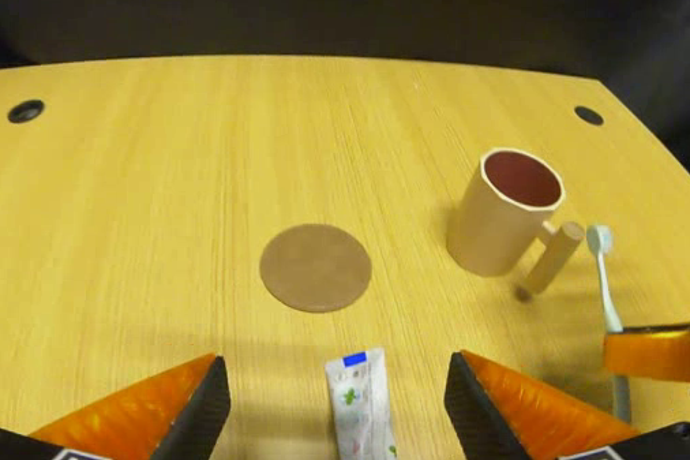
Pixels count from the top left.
**To hold on to the cup with a single half-width crop, which side should I cut away, right or left?**
left

**Which way should the camera pan to push the cup out of the frame as quickly as possible: right or left?**
left

